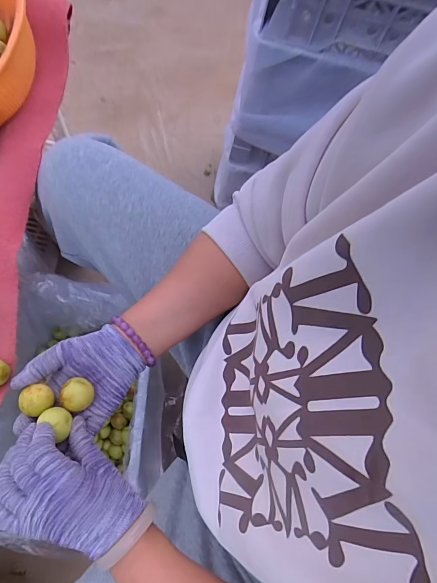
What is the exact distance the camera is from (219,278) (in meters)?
0.394

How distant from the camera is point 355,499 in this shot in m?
0.187

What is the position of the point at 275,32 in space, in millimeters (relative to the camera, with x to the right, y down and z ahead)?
(66, -335, 555)

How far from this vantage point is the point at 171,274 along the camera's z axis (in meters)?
0.400

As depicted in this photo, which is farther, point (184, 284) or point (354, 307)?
point (184, 284)

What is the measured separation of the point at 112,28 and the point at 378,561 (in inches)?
52.32

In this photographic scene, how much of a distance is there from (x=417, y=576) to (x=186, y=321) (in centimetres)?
27.7

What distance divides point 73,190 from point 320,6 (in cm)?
38.3

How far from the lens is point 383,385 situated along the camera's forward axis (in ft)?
0.661

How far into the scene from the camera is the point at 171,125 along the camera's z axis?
41.09 inches

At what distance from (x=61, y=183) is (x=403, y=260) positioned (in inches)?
15.58

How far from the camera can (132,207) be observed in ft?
1.467

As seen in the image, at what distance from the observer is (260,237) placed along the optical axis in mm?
380

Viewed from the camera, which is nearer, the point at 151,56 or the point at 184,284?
the point at 184,284

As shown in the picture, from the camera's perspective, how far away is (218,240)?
1.321 ft

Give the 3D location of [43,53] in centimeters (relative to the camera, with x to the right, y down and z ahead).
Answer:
(-27.4, -35.4, 57.5)

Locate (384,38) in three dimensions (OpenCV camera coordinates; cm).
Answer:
(20.2, -31.2, 55.3)

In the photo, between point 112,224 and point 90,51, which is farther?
point 90,51

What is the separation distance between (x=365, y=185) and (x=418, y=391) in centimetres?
11.3

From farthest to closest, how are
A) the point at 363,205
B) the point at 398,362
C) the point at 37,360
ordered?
1. the point at 37,360
2. the point at 363,205
3. the point at 398,362

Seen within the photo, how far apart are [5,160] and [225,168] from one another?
425 millimetres

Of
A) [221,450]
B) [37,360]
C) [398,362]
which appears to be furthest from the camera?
[37,360]

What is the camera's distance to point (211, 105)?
108.4cm
